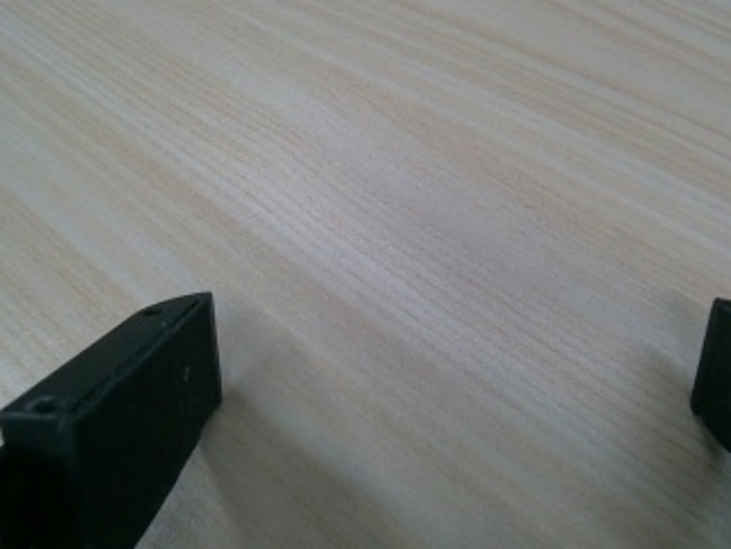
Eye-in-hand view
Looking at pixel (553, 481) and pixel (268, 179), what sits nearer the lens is pixel (553, 481).
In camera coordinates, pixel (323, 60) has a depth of 14.2 centimeters.
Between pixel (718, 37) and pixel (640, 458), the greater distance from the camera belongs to pixel (718, 37).
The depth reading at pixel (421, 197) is 11.8 centimeters.
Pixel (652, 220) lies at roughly 11.1 centimeters from the camera.
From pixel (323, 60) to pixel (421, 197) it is 5.5 centimeters.
